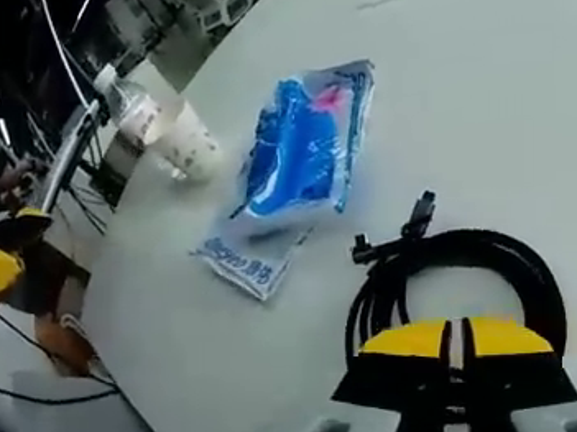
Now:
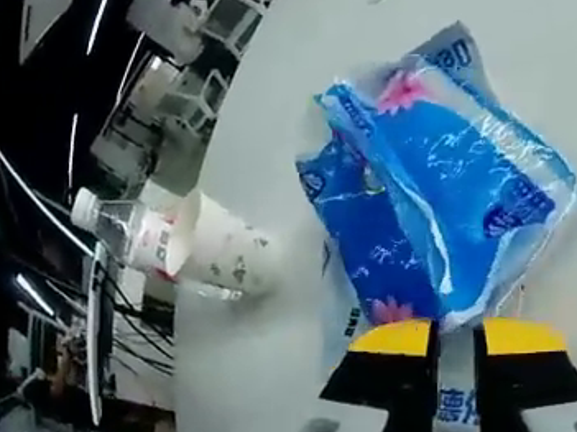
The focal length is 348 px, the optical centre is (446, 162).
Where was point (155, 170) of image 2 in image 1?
[156, 47]
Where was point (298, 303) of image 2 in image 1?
[215, 194]
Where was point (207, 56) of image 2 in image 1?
out of view
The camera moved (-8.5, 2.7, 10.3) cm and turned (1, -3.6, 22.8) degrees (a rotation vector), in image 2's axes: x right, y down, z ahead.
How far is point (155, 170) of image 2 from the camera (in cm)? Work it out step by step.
Match in image 1: (156, 47)
Lens distortion: too large to triangulate
Depth by eye ≈ 356.6 cm
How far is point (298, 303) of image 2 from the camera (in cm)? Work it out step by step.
Match in image 1: (215, 194)
Lens distortion: too large to triangulate
Depth by eye ≈ 21.3 cm
